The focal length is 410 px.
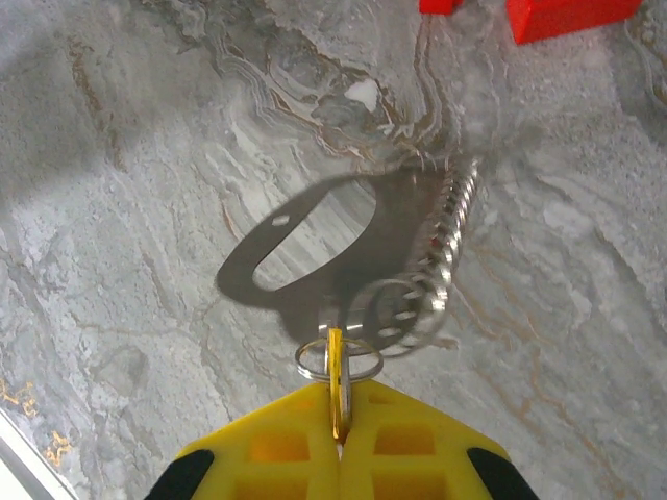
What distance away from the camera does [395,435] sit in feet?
0.24

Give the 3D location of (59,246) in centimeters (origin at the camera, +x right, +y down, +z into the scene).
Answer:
(-18.2, -0.3, 26.7)

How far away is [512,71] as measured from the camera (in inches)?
8.97

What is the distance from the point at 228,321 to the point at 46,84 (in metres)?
0.23

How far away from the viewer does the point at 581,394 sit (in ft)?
0.63

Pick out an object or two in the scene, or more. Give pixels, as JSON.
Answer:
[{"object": "keyring", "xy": [314, 245]}, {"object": "small yellow key", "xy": [334, 369]}]

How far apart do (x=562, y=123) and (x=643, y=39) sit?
6.3cm

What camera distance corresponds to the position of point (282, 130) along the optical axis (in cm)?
25.0

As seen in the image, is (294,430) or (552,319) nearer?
(294,430)

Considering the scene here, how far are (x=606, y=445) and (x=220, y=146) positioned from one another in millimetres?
262

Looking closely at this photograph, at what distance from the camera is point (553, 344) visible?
19.9cm

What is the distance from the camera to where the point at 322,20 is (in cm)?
25.8

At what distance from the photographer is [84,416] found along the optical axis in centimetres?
24.1

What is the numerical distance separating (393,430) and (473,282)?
15.4 cm

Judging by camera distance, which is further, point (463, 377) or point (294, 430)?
point (463, 377)

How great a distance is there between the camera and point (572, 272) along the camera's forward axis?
0.20 metres

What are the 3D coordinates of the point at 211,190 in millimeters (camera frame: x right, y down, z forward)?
(-77, -37, 252)
